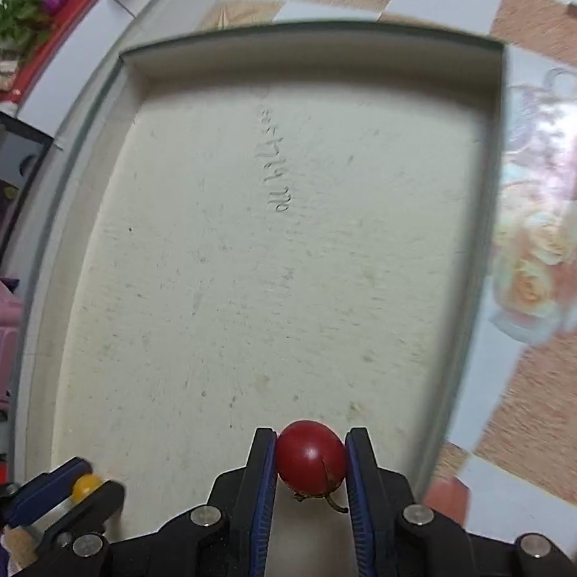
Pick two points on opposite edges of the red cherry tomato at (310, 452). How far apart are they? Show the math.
Real size ≈ 2.3 cm
Endpoints: (310, 420), (311, 498)
Apparent size = √((311 - 310)² + (498 - 420)²) = 78 px
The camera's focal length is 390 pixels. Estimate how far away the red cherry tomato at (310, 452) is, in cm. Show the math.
Distance from the camera = focal length × real size / apparent size = 390 × 2.3 / 78 = 11.5 cm
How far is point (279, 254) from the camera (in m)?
0.16
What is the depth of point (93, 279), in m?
0.20
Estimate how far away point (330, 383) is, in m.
0.15
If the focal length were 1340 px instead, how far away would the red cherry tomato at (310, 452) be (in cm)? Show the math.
Distance from the camera = focal length × real size / apparent size = 1340 × 2.3 / 78 = 39.5 cm
